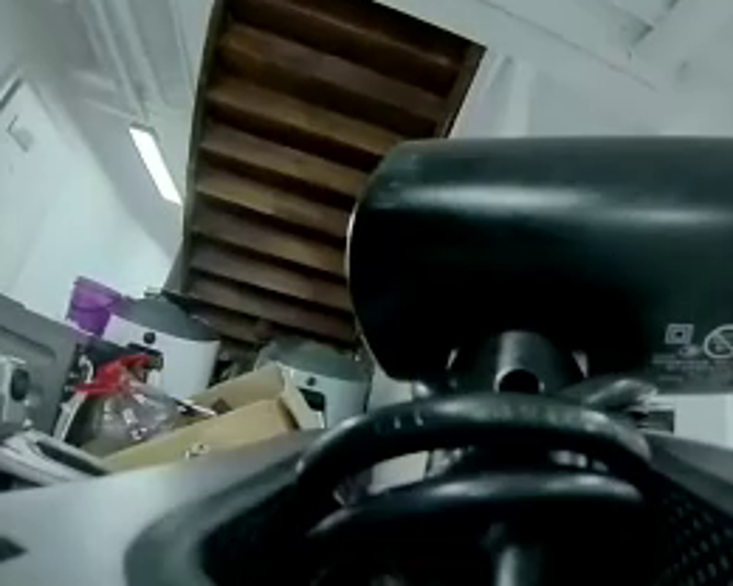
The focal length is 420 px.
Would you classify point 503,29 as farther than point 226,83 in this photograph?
No

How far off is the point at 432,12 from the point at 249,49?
93.2 cm

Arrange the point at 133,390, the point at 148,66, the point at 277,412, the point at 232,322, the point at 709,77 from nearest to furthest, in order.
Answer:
the point at 277,412
the point at 133,390
the point at 709,77
the point at 148,66
the point at 232,322

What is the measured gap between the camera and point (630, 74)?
4.617 feet

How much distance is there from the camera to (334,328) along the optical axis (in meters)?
3.090

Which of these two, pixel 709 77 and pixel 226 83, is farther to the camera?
pixel 226 83

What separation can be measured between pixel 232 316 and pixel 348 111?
174.0 cm

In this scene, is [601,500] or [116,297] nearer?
[601,500]

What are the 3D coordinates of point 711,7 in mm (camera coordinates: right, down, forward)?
(1273, -1103, 1038)

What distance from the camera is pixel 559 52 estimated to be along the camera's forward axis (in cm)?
144.6

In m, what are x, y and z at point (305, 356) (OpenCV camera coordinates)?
(-0.275, 0.285, 1.988)

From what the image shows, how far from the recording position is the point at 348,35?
179.7 centimetres

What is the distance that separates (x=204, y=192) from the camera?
2.465 metres

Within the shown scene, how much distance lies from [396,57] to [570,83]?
83.7 centimetres

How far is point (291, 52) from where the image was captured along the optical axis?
1.927 m

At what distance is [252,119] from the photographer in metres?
2.225

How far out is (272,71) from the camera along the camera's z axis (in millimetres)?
2006

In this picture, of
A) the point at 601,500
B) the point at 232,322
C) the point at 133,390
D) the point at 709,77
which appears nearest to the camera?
the point at 601,500

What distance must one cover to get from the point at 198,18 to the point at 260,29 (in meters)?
0.336

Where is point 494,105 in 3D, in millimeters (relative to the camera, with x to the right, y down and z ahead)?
(540, -832, 1699)

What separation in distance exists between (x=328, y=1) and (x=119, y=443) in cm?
187.6

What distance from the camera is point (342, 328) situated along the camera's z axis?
3098mm

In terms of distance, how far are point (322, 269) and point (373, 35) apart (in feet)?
4.662
